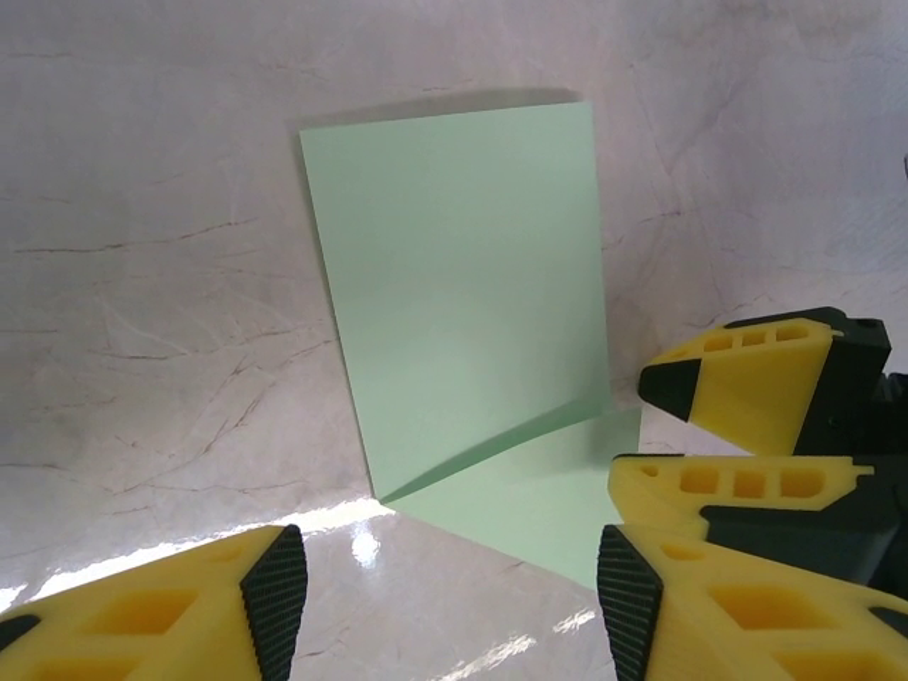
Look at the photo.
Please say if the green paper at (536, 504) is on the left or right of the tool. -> right
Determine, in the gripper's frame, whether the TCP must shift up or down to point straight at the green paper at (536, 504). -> down
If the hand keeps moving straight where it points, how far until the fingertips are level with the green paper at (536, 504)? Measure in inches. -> 3.1 inches
